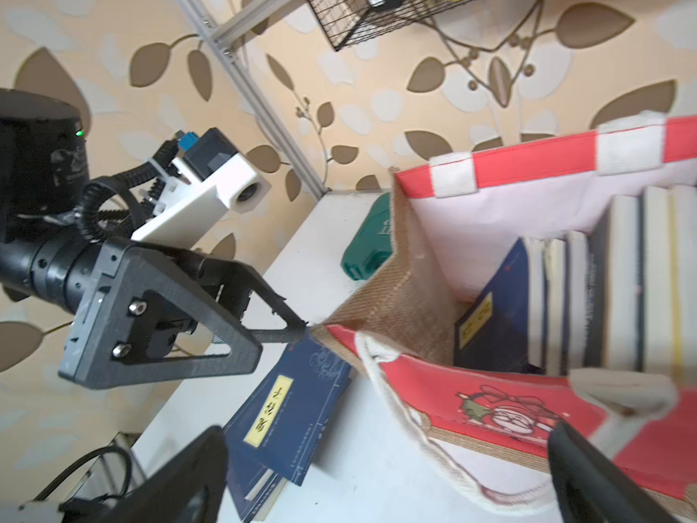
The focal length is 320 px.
the book at (613,338) left-right relation to gripper: right
sensor-to-yellow title label at (261,424) distance (cm): 46.1
the yellow title label at (261,424) left or right of hand: left
